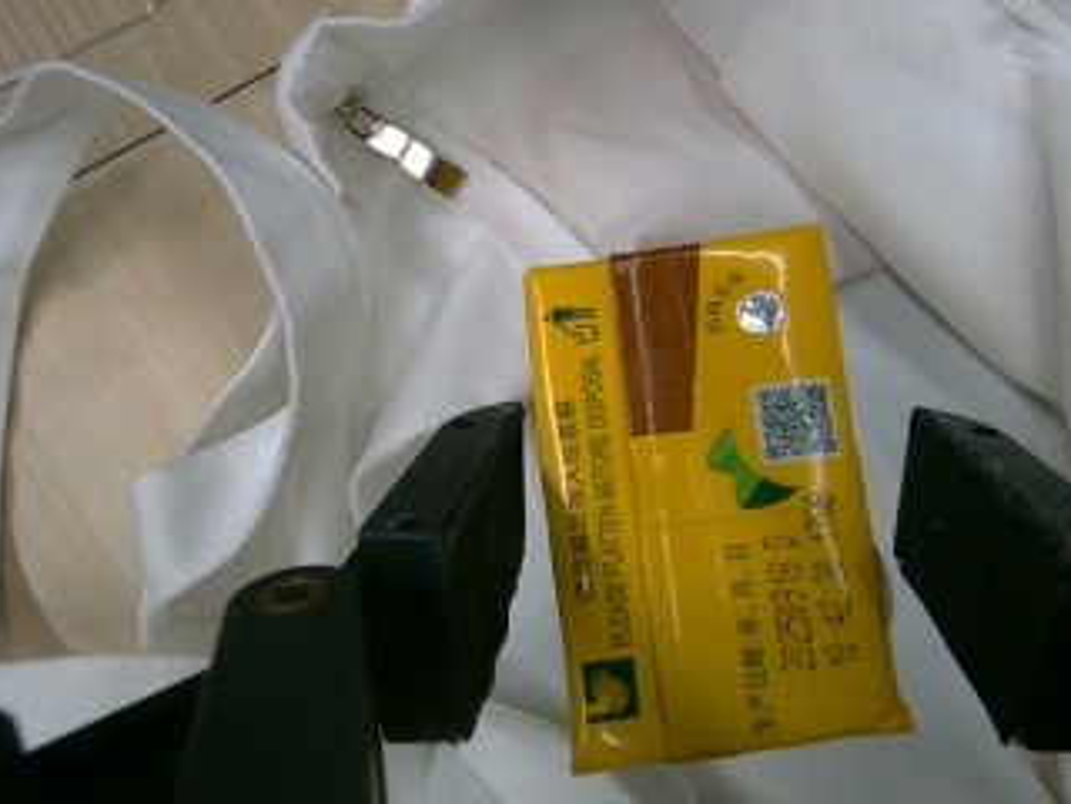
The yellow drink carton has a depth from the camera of nine centimetres.
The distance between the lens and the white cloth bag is eighteen centimetres.
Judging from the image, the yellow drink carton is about six centimetres long.
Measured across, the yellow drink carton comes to four centimetres.
